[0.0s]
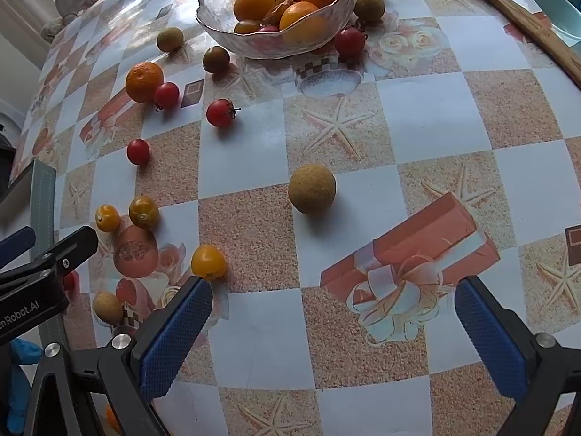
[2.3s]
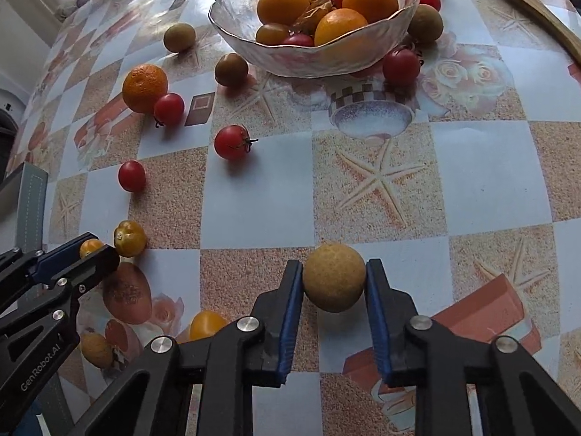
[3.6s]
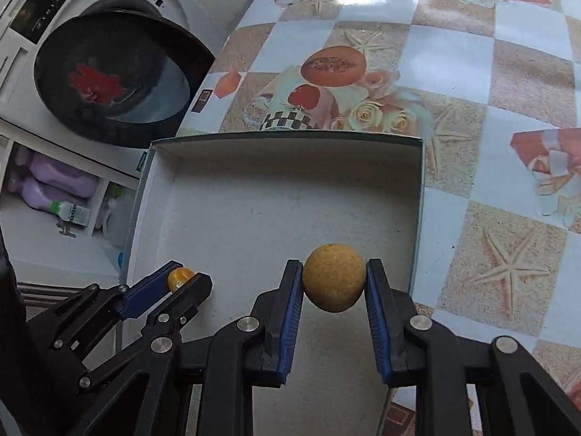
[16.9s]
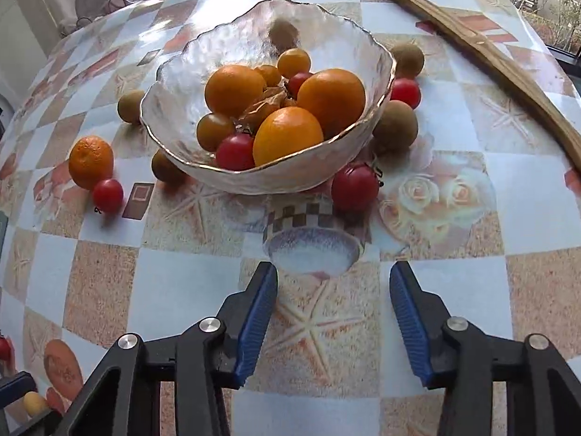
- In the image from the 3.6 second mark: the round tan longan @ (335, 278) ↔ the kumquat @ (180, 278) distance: 0.122 m
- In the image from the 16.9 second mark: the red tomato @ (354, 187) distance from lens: 0.129 m
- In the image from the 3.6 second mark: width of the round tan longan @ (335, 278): 0.025 m
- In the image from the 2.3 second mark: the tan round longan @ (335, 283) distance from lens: 0.105 m
